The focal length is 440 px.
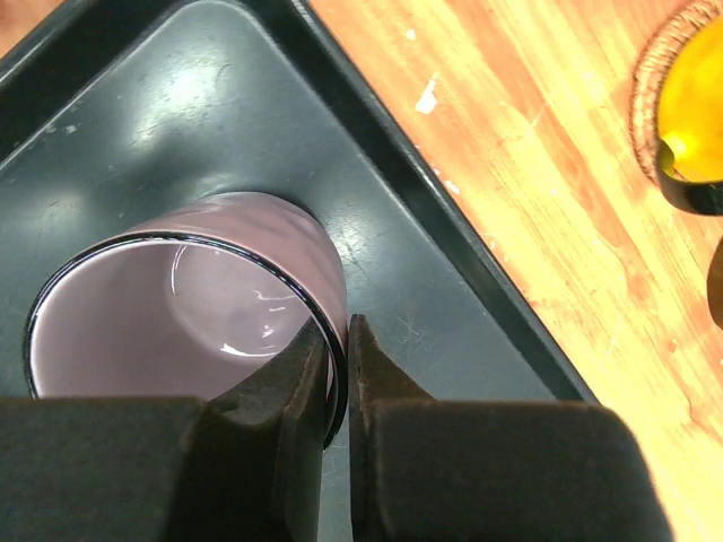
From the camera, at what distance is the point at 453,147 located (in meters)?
0.21

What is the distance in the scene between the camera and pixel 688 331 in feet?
0.86

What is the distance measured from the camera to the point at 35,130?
17.4cm

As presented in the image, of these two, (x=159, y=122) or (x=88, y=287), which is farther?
(x=159, y=122)

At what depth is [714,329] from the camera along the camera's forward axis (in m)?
0.27

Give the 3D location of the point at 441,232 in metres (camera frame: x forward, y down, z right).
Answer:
(0.206, -0.017, 0.039)

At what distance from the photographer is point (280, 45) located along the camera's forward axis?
0.593 feet

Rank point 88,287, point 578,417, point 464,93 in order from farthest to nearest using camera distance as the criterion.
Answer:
point 464,93
point 88,287
point 578,417

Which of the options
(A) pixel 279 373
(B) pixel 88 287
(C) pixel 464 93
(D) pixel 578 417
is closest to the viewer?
(D) pixel 578 417

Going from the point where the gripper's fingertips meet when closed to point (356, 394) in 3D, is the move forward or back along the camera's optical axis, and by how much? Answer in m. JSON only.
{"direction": "back", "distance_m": 0.066}

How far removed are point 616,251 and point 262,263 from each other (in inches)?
8.21

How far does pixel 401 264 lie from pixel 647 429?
20.6cm

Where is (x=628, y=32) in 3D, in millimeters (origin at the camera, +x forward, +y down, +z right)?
(205, -111, 128)

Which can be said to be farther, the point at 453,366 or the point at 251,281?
the point at 453,366

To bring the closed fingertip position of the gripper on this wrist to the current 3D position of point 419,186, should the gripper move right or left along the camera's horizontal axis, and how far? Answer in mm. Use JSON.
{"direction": "right", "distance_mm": 33}

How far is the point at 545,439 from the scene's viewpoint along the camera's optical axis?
31 millimetres

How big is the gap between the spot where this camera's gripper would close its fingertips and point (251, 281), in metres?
0.06

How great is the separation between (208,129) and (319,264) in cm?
8.8

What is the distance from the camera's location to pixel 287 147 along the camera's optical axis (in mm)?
194

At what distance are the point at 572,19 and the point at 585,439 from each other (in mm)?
225

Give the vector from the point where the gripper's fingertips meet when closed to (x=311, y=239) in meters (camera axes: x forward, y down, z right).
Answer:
(0.006, -0.029, -0.010)

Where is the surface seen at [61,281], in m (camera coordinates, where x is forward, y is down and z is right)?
(0.111, 0.004, -0.076)

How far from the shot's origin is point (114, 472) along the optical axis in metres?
0.03

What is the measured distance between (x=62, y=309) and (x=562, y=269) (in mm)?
224

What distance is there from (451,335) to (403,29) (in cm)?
14.9

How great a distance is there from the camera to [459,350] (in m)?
0.24

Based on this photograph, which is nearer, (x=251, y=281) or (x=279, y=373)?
(x=279, y=373)
